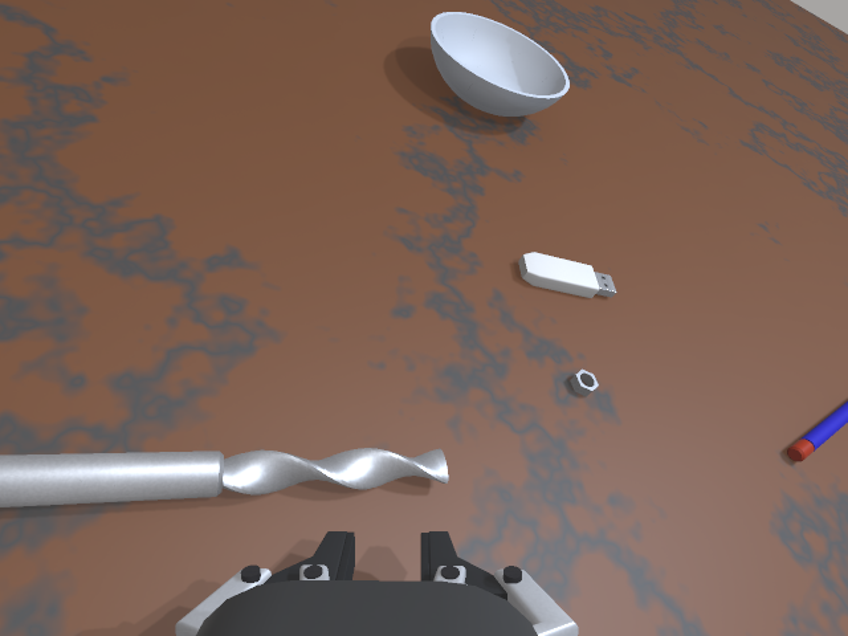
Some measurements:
gripper tip distance to the nut - 12.4 centimetres
TCP centering move for the plug - 8.0 centimetres right and 6.1 centimetres up
left or right from the gripper to the pen - right
side offset from the gripper to the bowl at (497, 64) - 6.3 centimetres right
depth to the drill bit - 15.0 centimetres
three-part end effector move to the point at (559, 106) - 11.3 centimetres right, 16.9 centimetres up and 30.0 centimetres forward
required vertical fingertip shift to the bowl, wrist frame - 19.6 centimetres up
finger alignment to the drill bit - 5.2 centimetres left and 2.2 centimetres up
